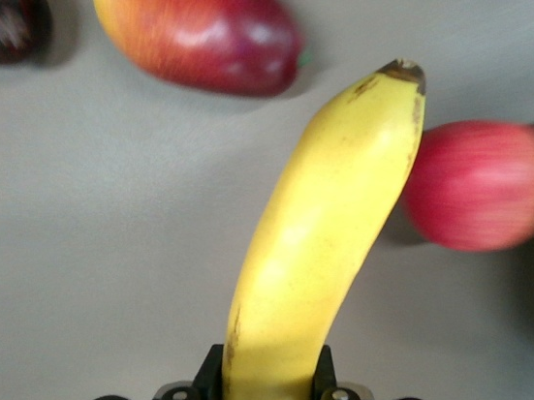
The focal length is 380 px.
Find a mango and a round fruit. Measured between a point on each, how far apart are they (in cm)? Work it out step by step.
Mango: at (207, 40), depth ≈ 19.4 cm
Round fruit: at (479, 185), depth ≈ 18.9 cm
Gap across the image ≈ 15.8 cm
Depth gap = 19.4 − 18.9 = 0.5 cm
Straight-line distance = √(gap across the image² + depth gap²) = √(15.8² + 0.5²) = 15.8 cm
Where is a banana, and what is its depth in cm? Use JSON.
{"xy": [319, 233], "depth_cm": 10.8}
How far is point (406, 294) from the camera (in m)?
0.283
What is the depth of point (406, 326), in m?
0.291
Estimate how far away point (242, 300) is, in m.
0.119
